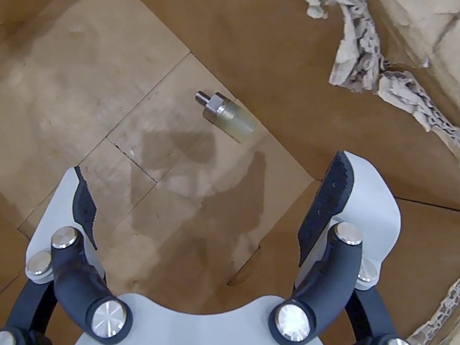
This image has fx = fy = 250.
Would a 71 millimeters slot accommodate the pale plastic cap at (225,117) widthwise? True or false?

true

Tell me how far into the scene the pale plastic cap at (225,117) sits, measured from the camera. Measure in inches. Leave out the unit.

8.4

